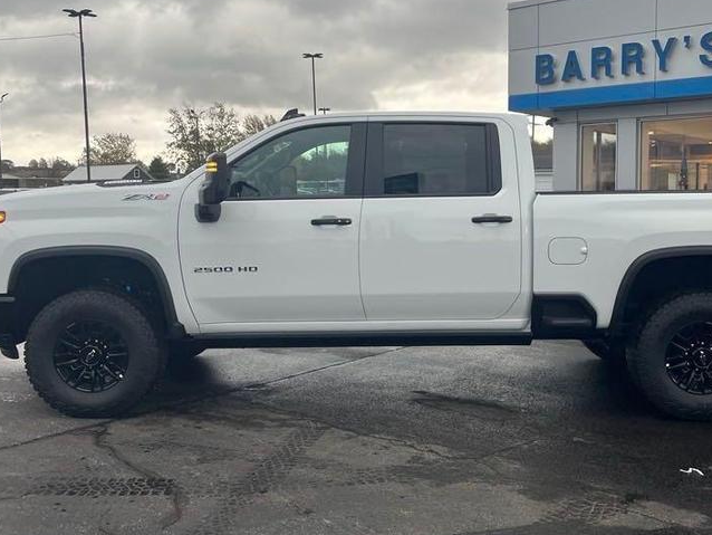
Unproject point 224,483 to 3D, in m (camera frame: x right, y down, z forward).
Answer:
(-0.71, 1.17, 4.65)

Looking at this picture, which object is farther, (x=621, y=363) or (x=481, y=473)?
(x=621, y=363)

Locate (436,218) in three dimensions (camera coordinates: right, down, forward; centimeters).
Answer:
(54, -33, 559)

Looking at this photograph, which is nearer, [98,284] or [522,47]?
[98,284]

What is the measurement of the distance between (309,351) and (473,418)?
294 cm

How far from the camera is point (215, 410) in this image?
616cm

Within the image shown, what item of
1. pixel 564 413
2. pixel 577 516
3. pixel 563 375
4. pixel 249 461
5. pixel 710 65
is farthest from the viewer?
pixel 710 65

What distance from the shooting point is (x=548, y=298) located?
220 inches

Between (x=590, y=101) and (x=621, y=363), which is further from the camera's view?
(x=590, y=101)

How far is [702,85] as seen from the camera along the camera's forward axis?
1492cm

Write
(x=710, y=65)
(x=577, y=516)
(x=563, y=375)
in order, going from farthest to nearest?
(x=710, y=65) → (x=563, y=375) → (x=577, y=516)

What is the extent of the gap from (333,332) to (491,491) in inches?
69.9

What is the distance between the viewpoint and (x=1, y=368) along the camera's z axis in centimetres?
774

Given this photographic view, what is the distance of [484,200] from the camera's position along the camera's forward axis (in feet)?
18.4

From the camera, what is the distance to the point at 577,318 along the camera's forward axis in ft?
18.4

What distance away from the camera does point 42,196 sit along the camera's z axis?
5.83 m

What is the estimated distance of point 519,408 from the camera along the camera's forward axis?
6078 mm

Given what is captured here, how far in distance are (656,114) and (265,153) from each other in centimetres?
1253

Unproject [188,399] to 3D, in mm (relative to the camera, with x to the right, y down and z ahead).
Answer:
(-1275, 1003, 6515)

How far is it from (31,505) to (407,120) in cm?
335

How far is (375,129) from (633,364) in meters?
2.40

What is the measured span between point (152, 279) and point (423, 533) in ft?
9.62

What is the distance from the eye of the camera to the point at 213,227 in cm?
572
